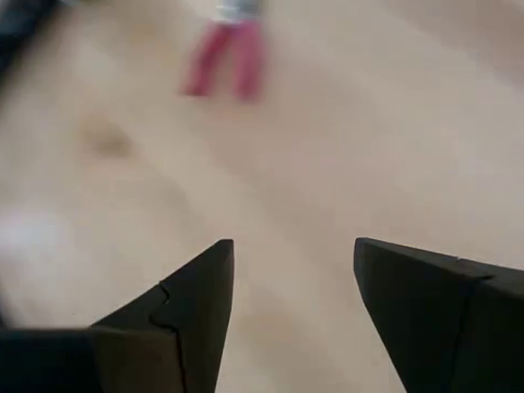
**Question:** how to center the jaws on the pliers at 236,23? left or right, up or down, how much
Answer in meters.
**Answer:** The offset is 0.039 metres to the left and 0.089 metres up.

**Question:** Would the gripper still be short of the pliers at 236,23 after advancing 0.15 metres in the direction it points? (Y/N)
**Answer:** Y.

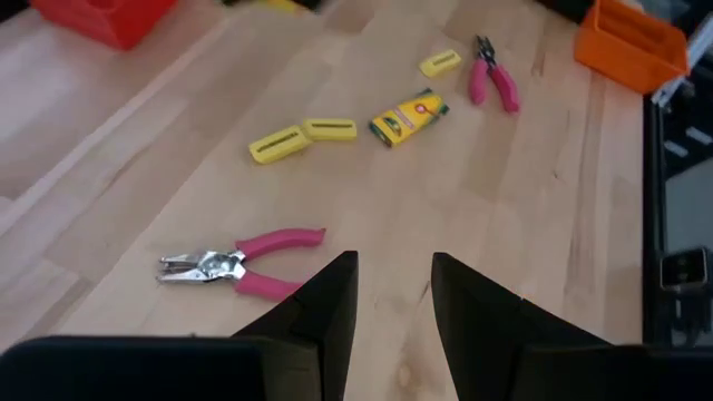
**Question:** how to center the jaws on the yellow crayon box at 419,111? left or right, up or down, how much
Answer in meters.
**Answer:** The offset is 0.058 metres to the right and 0.013 metres up.

**Question:** Would the gripper still be short of the yellow crayon box at 419,111 after advancing 0.2 metres in the direction it points? (Y/N)
**Answer:** Y.

